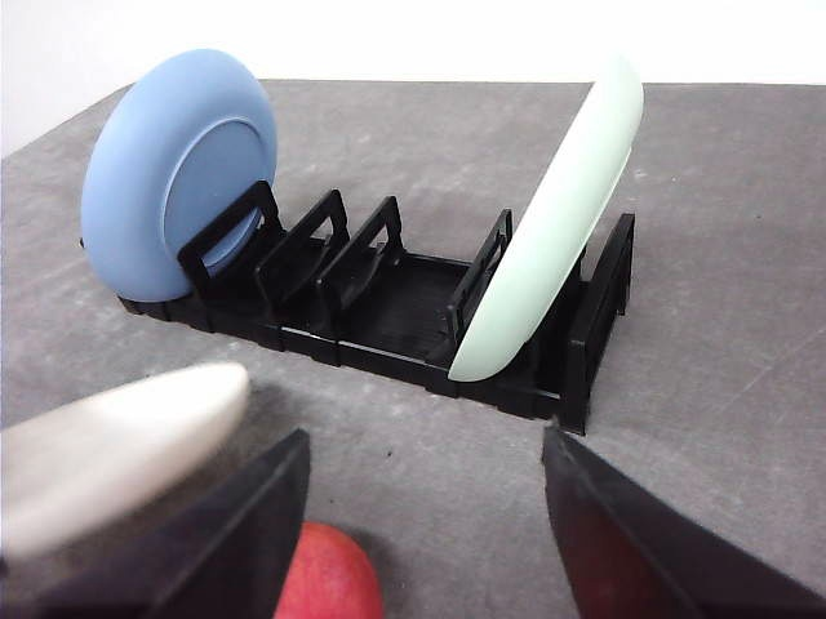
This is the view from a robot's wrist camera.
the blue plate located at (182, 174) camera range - 40.6 cm
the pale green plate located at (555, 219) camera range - 24.4 cm
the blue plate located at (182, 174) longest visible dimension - 18.2 cm
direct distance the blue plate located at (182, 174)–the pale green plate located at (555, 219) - 28.1 cm
